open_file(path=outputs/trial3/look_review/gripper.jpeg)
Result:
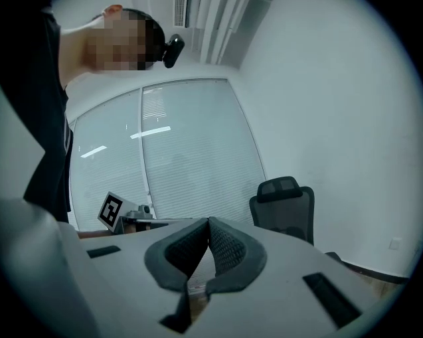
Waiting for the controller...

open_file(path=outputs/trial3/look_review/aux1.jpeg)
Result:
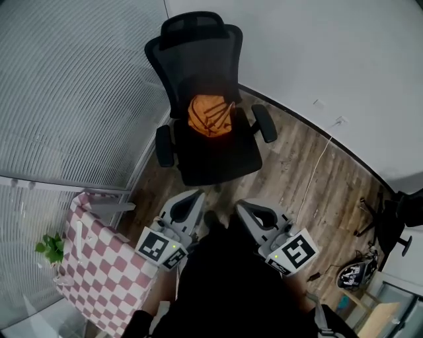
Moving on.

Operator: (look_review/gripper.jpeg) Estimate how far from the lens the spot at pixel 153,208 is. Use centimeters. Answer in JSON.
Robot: {"estimate_cm": 73.7}
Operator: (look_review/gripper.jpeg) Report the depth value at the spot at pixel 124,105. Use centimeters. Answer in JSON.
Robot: {"estimate_cm": 80.4}
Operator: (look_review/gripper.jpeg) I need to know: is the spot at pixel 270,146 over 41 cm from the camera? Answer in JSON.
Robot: {"estimate": true}
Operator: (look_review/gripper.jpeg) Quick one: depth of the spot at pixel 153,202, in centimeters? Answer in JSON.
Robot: {"estimate_cm": 75.1}
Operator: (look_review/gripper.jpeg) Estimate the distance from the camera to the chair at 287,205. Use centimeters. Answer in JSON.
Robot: {"estimate_cm": 64.8}
